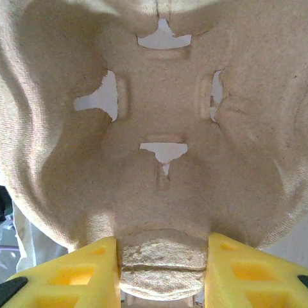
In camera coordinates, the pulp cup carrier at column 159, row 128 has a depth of 118 mm.
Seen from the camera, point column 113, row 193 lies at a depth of 102 mm.
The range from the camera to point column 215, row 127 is 113 mm.
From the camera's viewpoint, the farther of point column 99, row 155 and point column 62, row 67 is point column 99, row 155.
